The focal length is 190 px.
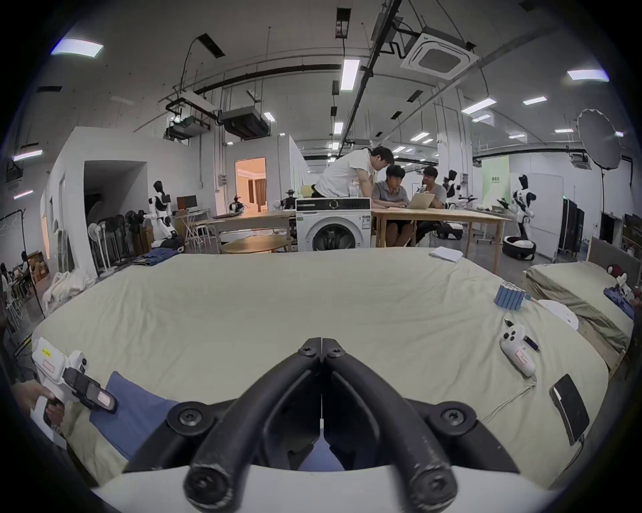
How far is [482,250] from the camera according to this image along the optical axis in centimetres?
275.9

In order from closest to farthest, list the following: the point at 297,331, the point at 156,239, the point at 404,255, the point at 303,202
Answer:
1. the point at 297,331
2. the point at 404,255
3. the point at 303,202
4. the point at 156,239

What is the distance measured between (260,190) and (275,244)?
5199 millimetres

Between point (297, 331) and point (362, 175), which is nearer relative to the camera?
point (297, 331)

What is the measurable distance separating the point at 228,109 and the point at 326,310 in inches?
275.84

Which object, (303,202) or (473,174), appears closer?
(303,202)

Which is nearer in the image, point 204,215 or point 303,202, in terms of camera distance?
point 303,202

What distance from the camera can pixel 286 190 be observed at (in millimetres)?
5903

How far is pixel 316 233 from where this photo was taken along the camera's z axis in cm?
146.8

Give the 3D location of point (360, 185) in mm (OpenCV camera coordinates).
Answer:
(378, -673, 1690)

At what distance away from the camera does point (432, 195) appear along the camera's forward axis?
167.5cm

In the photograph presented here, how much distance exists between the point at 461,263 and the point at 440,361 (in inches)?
25.54

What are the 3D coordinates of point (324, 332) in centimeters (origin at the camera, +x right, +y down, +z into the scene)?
(0.8, 16.0, 38.0)

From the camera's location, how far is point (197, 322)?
15.56 inches

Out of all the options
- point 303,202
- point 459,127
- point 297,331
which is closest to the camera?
point 297,331

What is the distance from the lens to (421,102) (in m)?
5.00

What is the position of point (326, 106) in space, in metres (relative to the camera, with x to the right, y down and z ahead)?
(0.251, -6.344, 6.359)

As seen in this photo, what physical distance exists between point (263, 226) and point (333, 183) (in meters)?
0.83

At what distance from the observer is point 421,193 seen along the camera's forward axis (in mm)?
1655

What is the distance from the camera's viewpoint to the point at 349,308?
0.47 m

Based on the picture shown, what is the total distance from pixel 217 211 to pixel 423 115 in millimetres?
8071

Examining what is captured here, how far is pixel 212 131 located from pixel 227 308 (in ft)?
21.67

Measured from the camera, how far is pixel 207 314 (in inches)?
17.03
